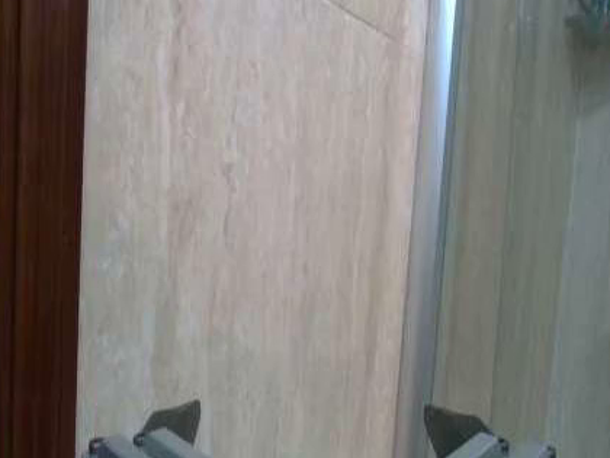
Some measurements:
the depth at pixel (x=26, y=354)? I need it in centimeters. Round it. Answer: Maybe 34 cm.
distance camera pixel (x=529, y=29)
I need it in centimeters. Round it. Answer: Approximately 66 cm.
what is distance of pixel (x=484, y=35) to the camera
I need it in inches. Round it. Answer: About 27 in from the camera.
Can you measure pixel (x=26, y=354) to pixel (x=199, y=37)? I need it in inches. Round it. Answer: roughly 10 in
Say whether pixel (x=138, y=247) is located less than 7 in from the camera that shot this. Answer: No.
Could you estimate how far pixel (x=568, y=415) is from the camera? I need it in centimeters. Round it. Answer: Around 60 cm.
